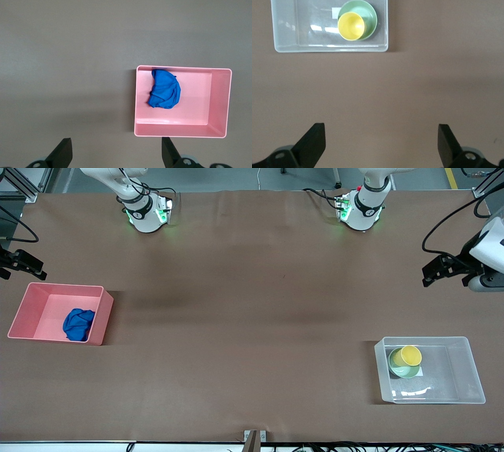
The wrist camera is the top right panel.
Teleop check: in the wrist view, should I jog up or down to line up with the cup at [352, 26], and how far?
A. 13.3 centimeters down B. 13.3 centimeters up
B.

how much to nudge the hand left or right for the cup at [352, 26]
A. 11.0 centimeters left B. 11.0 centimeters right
A.

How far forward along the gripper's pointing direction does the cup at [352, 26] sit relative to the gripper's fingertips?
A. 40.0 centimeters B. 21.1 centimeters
A.

